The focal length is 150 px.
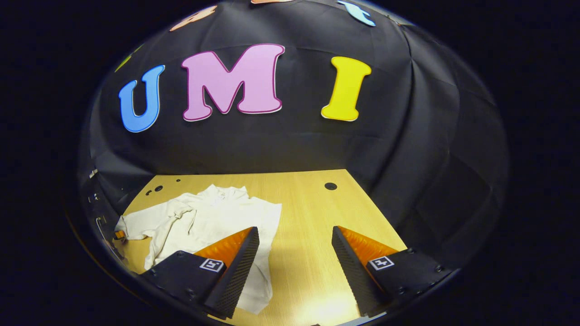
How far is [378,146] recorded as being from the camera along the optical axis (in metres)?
0.667

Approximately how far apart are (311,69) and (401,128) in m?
0.566

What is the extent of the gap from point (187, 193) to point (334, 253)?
0.641 meters

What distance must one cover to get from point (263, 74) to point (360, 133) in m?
0.510

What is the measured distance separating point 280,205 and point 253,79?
20.60 inches

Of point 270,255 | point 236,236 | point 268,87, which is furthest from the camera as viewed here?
point 268,87

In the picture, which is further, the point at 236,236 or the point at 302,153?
the point at 302,153

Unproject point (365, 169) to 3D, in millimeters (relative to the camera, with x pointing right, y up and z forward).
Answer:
(421, -19, 745)

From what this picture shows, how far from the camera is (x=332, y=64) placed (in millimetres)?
393

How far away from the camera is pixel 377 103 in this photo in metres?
0.522

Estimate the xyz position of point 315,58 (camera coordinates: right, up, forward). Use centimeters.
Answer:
(8.9, 44.1, 37.9)

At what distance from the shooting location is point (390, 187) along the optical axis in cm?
69.0

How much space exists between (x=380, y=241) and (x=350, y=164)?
0.497m

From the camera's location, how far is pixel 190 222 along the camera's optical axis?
38.9 centimetres

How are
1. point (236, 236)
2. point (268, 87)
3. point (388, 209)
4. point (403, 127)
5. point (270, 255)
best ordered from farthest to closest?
point (388, 209) > point (403, 127) > point (268, 87) > point (270, 255) > point (236, 236)

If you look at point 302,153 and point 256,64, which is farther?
point 302,153

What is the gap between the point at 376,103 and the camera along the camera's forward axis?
1.706ft

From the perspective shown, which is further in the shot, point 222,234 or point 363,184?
point 363,184

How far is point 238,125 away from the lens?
0.513 meters

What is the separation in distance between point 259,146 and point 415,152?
30.20 inches

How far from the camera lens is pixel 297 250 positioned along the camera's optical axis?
348 mm

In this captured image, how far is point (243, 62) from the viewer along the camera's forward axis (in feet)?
1.139

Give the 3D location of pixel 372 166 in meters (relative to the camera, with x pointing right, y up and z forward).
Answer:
(0.458, -0.001, 0.729)
